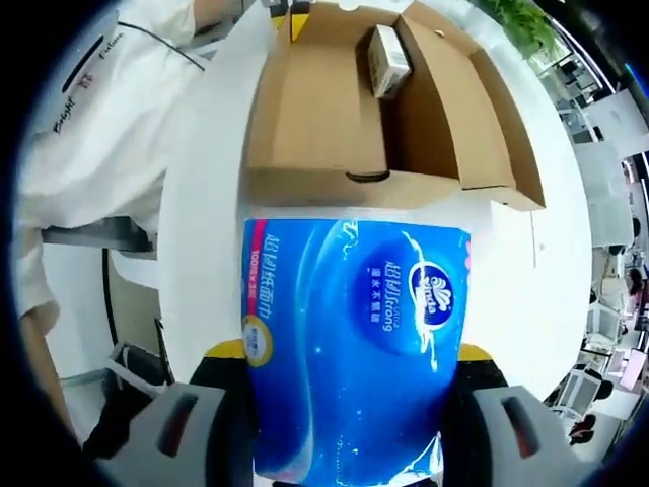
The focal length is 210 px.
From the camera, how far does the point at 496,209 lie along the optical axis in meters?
0.258

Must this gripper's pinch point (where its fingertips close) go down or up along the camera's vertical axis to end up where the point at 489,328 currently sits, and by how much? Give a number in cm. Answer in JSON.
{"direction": "down", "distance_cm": 6.4}

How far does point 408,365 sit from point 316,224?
0.188 ft

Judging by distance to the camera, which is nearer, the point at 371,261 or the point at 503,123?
the point at 371,261

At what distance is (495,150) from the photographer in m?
0.186

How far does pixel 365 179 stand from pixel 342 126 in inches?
4.90

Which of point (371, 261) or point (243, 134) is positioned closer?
point (371, 261)

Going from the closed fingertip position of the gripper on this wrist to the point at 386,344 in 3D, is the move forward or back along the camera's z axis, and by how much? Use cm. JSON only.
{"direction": "back", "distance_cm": 6.4}

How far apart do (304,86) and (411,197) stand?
197mm

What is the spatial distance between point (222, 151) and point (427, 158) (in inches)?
8.55

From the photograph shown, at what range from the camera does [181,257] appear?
183 mm

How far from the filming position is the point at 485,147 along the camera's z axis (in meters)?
0.175

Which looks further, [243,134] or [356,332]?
[243,134]

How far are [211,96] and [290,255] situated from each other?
0.957 ft

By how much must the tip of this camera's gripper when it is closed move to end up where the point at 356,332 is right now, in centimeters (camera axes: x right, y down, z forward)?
(-0.7, -2.8, -6.3)

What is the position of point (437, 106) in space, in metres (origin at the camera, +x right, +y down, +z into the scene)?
(0.086, -0.128, 0.148)

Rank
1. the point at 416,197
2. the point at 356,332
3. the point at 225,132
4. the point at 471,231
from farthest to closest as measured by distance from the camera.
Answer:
the point at 471,231, the point at 225,132, the point at 416,197, the point at 356,332

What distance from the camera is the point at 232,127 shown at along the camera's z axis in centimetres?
20.0

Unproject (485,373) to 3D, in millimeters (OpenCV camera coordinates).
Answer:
(59, 52, 62)

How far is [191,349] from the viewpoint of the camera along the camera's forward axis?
0.580ft

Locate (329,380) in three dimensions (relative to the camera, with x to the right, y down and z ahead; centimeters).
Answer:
(-0.4, 4.4, 6.1)

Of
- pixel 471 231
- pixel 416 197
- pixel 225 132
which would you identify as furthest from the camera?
pixel 471 231

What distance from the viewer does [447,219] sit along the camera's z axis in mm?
238

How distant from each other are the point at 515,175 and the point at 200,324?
420 millimetres

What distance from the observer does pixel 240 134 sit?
0.201 meters

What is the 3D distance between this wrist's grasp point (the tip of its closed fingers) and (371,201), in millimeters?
119

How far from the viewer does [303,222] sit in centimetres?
7.1
